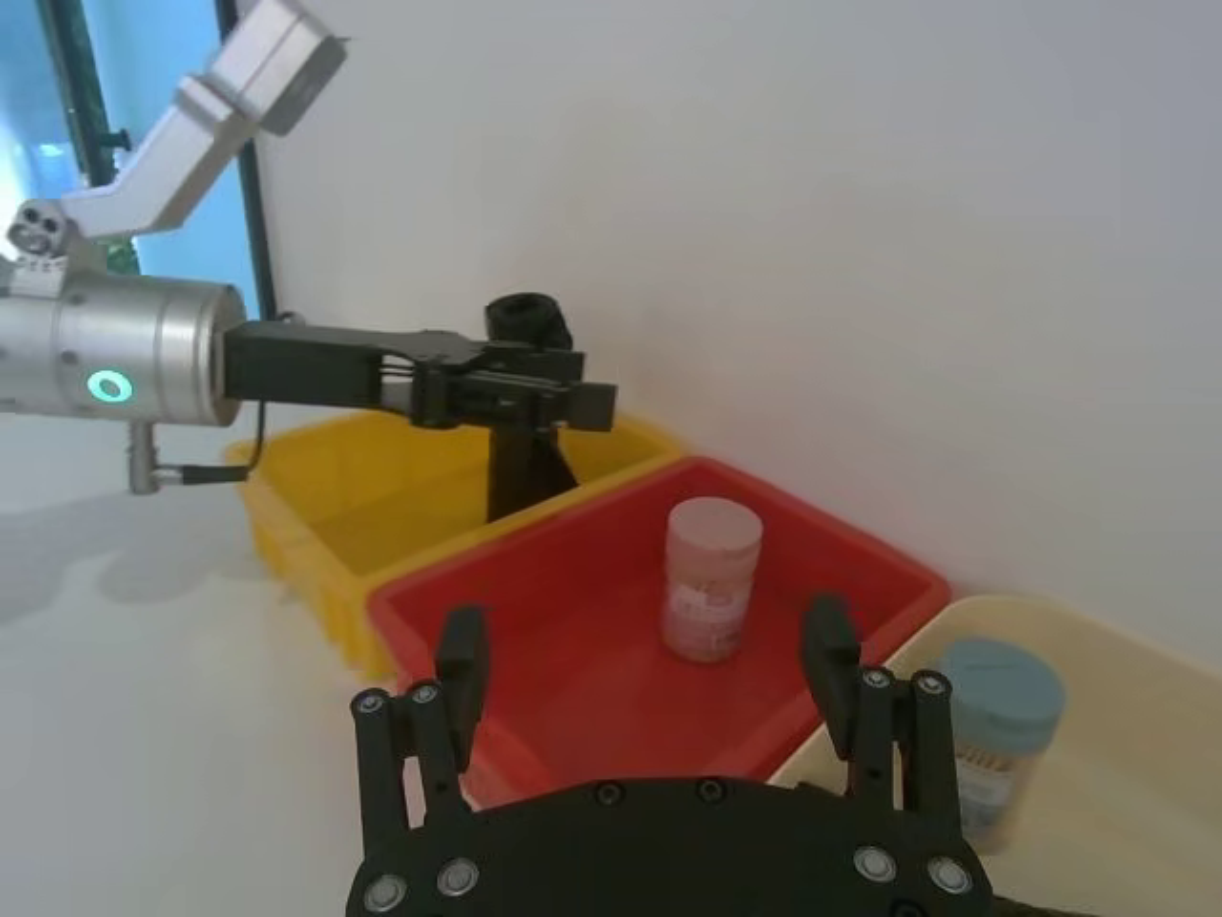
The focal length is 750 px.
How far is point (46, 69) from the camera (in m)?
1.363
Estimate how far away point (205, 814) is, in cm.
32.4
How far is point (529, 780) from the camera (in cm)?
26.6
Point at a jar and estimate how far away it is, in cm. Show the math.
Pixel: (715, 535)
Opposite edges: (702, 662), (718, 498)
Apparent span = √((718 - 702)² + (662 - 498)²) = 165 px
True span ≈ 9.0 cm
Depth = focal length × true span / apparent span = 750 × 9.0 / 165 = 40.9 cm
